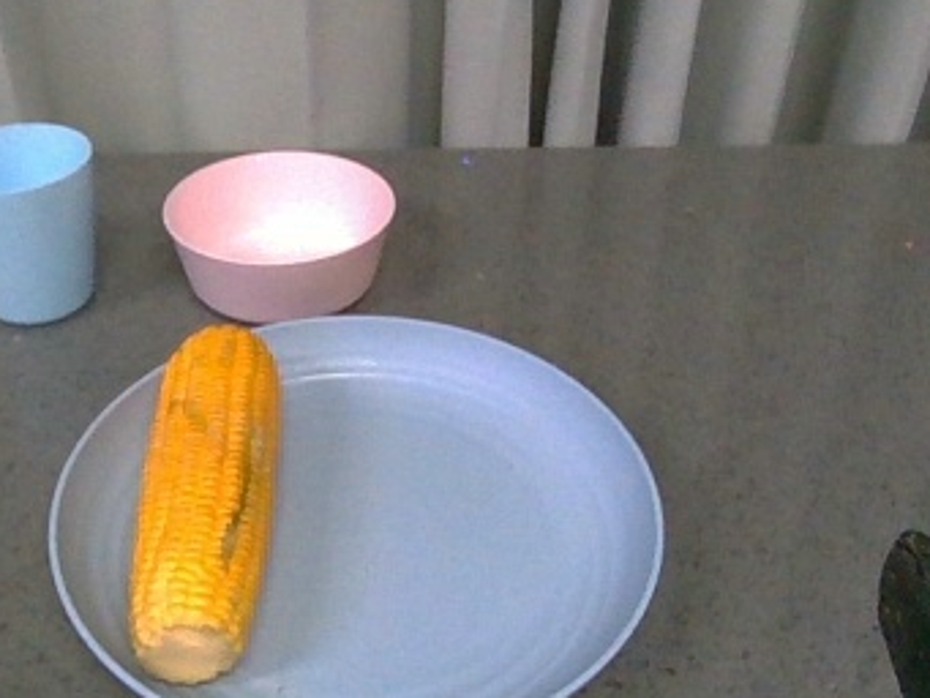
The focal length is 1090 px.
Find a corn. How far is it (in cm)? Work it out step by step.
Pixel: (203, 543)
Edges: (139, 497), (272, 511)
Size in pixels = √((272 - 139)² + (511 - 497)²) = 134 px
True size ≈ 4.7 cm
Depth = focal length · true size / size in pixels = 1090 · 4.7 / 134 = 38.2 cm
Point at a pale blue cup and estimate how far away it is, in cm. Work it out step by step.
Pixel: (39, 254)
Edges: (10, 124), (20, 322)
Size in pixels = √((20 - 10)² + (322 - 124)²) = 198 px
True size ≈ 10.2 cm
Depth = focal length · true size / size in pixels = 1090 · 10.2 / 198 = 56.2 cm
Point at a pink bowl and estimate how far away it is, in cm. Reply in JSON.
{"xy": [279, 230], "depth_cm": 60.2}
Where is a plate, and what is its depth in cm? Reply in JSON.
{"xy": [467, 535], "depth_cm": 41.4}
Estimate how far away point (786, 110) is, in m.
0.730
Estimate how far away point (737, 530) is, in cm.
42.4
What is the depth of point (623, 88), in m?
0.707
